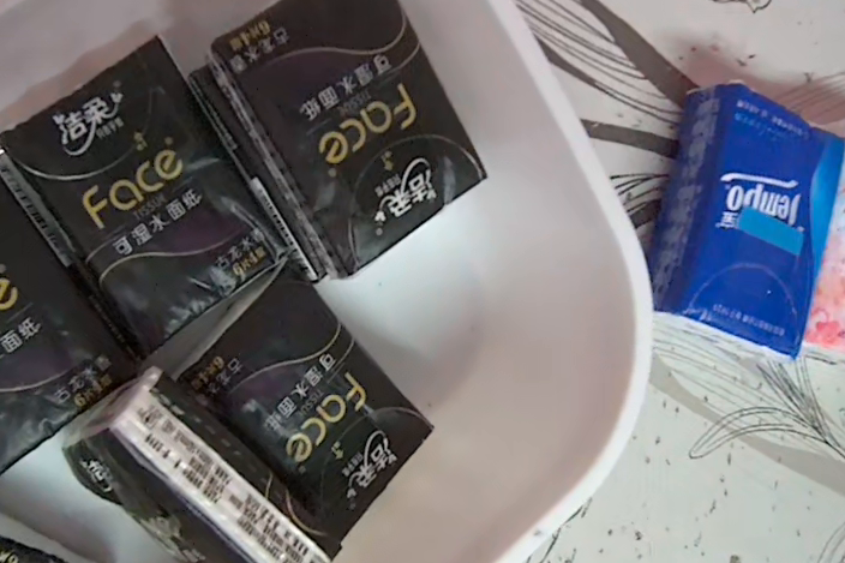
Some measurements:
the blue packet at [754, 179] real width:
5 centimeters
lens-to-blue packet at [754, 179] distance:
25 centimeters
